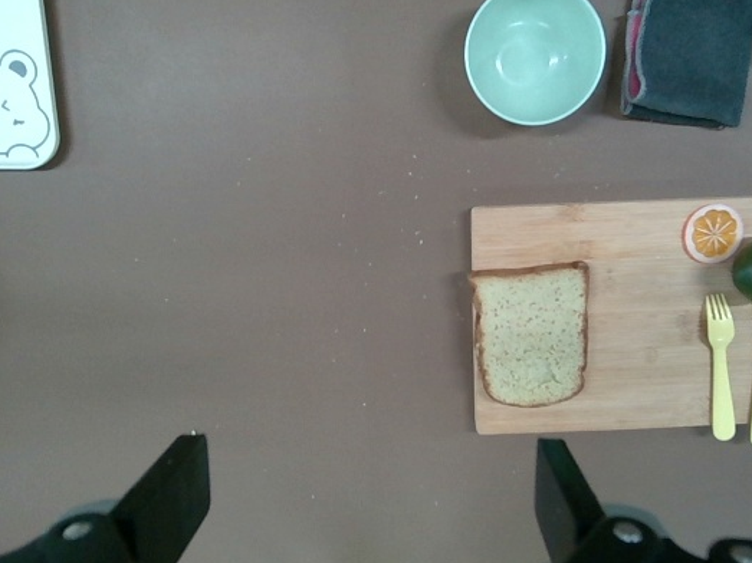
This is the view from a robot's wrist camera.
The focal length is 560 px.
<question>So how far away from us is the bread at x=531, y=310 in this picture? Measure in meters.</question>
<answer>0.532 m</answer>
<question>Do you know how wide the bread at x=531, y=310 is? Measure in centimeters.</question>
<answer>10.7 cm</answer>
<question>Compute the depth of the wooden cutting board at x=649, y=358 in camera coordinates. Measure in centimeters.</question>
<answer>56.0 cm</answer>
